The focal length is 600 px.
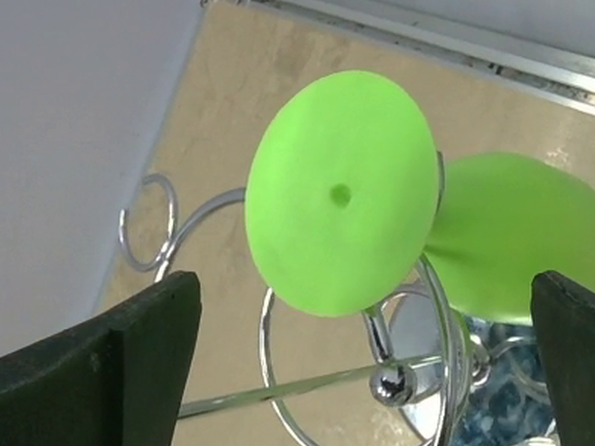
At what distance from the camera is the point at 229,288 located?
0.583 m

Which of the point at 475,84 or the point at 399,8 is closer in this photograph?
the point at 475,84

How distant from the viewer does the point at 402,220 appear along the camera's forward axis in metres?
0.160

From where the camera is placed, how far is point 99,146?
0.678m

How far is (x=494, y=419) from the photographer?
380 millimetres

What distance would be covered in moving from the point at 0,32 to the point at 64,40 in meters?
0.057

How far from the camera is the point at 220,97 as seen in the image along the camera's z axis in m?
0.625

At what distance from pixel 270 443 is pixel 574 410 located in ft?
1.478

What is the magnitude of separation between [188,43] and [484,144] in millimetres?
390

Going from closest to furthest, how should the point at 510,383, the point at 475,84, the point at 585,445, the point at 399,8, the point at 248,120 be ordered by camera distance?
the point at 585,445 → the point at 510,383 → the point at 475,84 → the point at 399,8 → the point at 248,120

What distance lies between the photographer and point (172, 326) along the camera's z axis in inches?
5.19

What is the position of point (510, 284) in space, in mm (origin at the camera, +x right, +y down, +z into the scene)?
(88, 25, 238)

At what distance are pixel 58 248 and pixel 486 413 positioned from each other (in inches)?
20.02

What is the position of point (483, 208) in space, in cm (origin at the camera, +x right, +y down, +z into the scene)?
(7.4, -0.6, 22.9)

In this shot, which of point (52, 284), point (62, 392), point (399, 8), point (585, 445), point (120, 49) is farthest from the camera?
point (52, 284)

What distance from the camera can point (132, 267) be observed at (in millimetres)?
676

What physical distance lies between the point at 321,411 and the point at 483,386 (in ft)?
0.524

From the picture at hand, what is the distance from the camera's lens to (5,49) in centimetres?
58.1

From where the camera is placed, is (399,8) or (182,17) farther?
(182,17)

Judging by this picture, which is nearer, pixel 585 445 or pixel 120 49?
pixel 585 445

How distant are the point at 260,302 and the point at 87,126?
0.911ft

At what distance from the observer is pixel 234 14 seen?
625mm

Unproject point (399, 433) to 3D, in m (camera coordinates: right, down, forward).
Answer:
(0.078, 0.160, 0.447)
